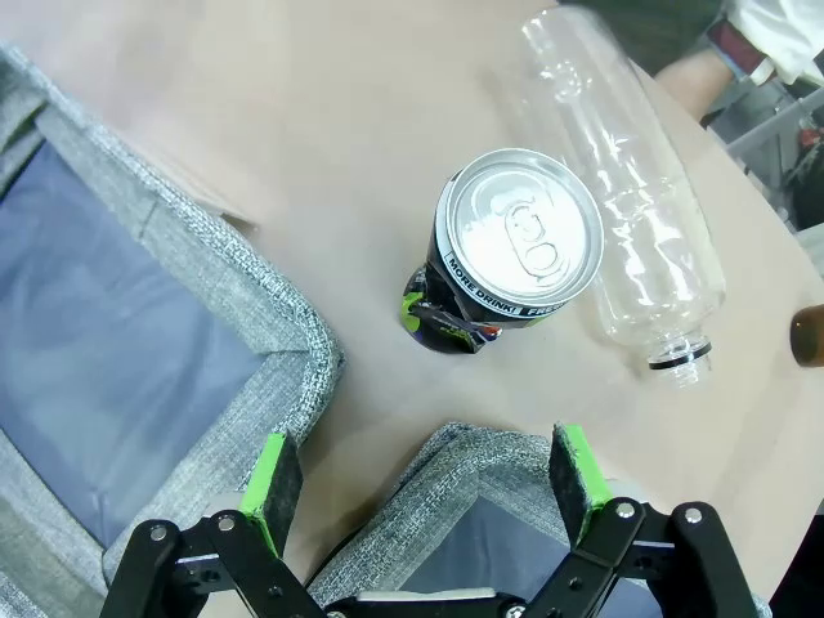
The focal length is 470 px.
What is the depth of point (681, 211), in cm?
21.6
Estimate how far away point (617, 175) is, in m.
0.229
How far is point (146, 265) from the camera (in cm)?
23.6
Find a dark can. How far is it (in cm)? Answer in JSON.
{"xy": [516, 245], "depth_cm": 14.1}
